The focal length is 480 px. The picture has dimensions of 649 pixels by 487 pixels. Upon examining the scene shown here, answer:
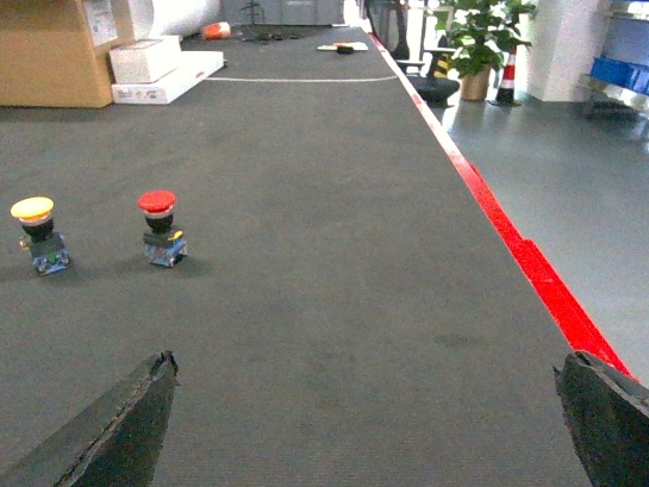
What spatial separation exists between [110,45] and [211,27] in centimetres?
125.9

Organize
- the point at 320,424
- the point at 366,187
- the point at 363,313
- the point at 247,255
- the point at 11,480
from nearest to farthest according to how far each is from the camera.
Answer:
1. the point at 11,480
2. the point at 320,424
3. the point at 363,313
4. the point at 247,255
5. the point at 366,187

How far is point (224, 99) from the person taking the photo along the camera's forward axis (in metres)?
1.24

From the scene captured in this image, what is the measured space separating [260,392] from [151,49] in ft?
3.51

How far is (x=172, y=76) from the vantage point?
4.180 feet

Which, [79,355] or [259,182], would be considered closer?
[79,355]

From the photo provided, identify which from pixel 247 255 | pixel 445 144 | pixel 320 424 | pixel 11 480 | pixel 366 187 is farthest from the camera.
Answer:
pixel 445 144

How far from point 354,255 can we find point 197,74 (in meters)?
1.04

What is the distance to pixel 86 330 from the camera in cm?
44.1

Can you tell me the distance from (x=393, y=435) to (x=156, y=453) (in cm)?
28.6

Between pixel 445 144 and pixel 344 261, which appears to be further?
pixel 445 144

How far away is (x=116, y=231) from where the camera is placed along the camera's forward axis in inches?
24.07

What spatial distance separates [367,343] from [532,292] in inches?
7.92

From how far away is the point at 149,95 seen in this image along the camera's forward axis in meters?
1.18

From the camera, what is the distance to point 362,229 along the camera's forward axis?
634mm

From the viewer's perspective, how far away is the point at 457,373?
0.40 metres

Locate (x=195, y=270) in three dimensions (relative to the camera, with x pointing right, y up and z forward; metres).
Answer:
(-0.143, -0.031, 0.532)

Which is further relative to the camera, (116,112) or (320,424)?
(116,112)

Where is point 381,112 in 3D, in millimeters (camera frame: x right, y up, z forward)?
(134, 309, 1142)

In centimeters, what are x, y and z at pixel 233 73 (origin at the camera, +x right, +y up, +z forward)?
(-29.3, 54.9, 155.8)

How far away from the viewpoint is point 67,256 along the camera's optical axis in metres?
0.53

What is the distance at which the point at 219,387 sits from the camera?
383mm

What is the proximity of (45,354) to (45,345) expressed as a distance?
0.039 feet
